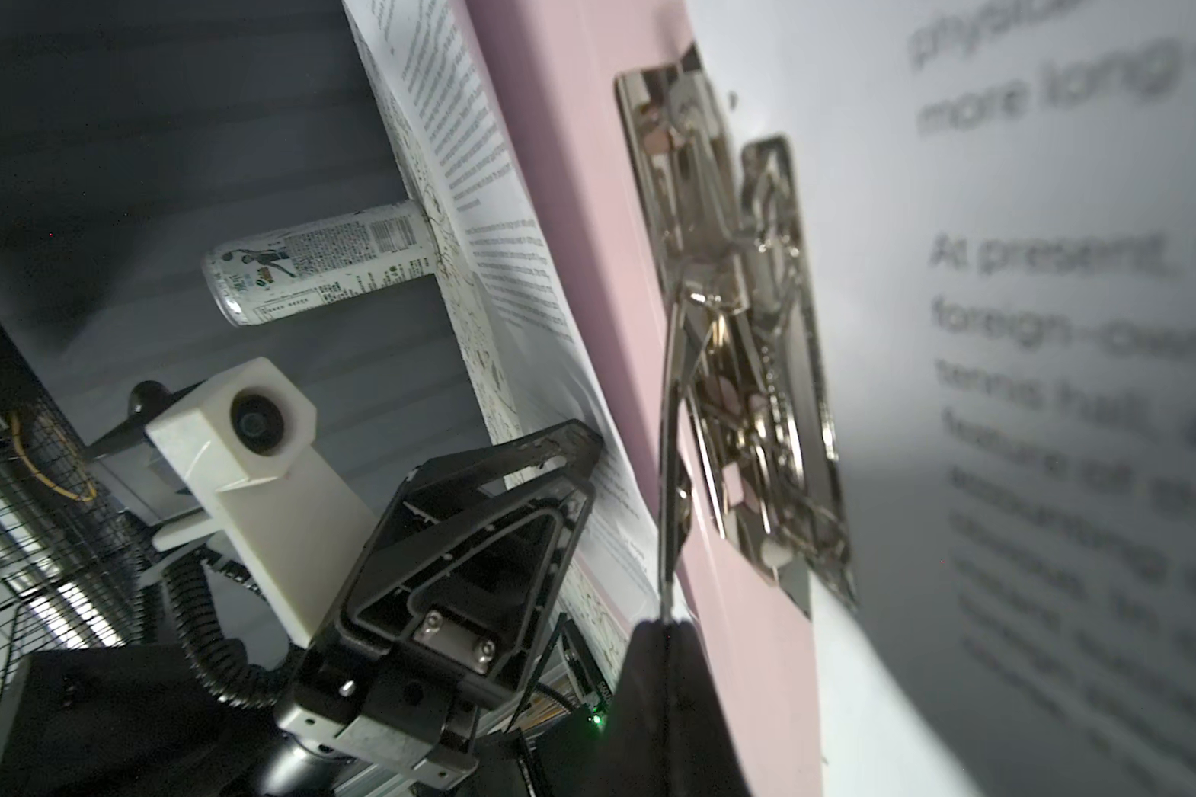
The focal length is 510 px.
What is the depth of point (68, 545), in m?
0.43
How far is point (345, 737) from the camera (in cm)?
16.4
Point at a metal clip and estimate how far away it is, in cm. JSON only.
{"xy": [743, 353], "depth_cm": 8.9}
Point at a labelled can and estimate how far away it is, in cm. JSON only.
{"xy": [276, 274], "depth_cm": 35.8}
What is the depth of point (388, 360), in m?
0.55
